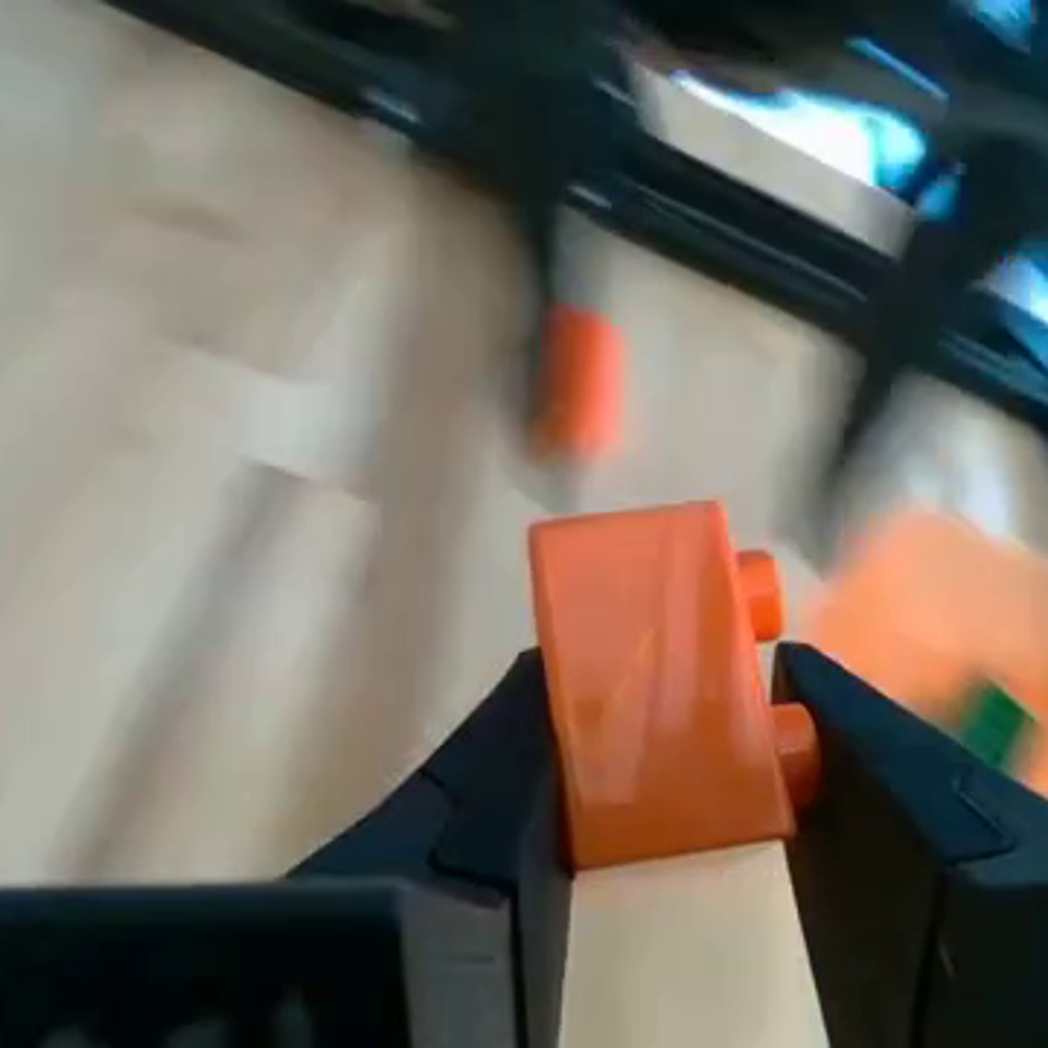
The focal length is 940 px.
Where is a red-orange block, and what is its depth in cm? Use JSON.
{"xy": [650, 676], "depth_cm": 8.6}
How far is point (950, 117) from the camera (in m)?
0.176
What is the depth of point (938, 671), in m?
0.421
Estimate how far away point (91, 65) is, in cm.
41.1
